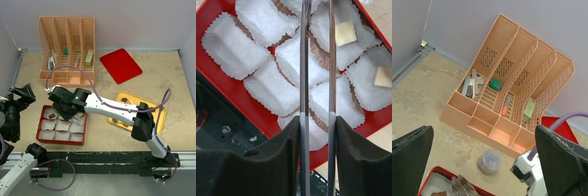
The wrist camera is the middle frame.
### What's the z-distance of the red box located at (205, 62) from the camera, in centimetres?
about 23.7 centimetres

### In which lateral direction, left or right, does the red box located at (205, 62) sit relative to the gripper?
left

